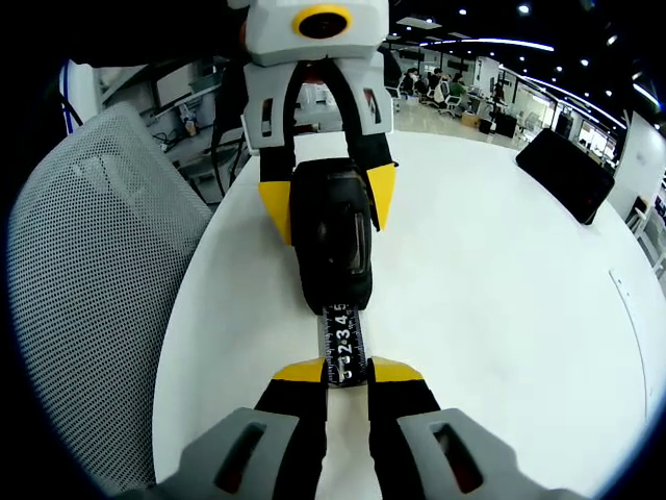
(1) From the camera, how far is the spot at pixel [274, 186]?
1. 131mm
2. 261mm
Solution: 1
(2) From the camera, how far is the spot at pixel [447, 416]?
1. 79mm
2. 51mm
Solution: 2
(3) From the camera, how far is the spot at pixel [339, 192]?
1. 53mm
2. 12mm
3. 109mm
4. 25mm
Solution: 3
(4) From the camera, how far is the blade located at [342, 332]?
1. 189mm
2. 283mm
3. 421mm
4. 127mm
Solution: 4
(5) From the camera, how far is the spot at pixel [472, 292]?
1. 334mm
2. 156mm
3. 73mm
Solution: 2
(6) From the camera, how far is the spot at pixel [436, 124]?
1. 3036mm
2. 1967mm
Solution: 1
